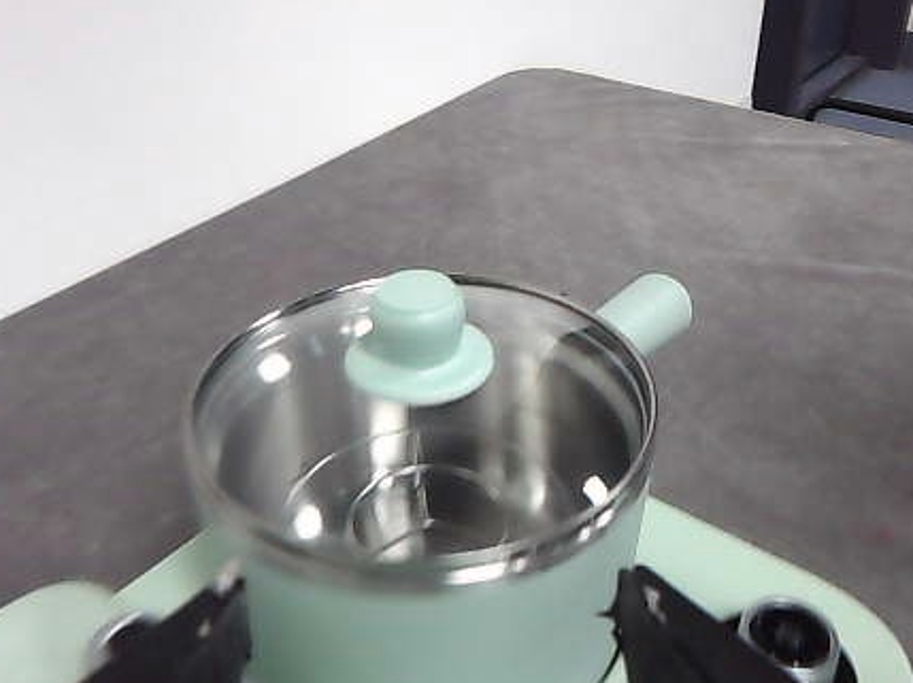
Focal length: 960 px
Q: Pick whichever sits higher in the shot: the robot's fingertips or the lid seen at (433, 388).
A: In the shot, the lid seen at (433, 388) appears higher than the robot's fingertips.
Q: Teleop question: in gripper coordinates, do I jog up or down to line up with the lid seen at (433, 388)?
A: It's down in the gripper's frame.
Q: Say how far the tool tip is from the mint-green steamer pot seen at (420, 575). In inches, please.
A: Roughly 5.9 inches.
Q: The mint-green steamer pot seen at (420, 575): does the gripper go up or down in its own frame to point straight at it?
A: You'd move down.
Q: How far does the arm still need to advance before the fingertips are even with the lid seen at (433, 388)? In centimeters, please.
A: About 17.5 centimeters along the axis.
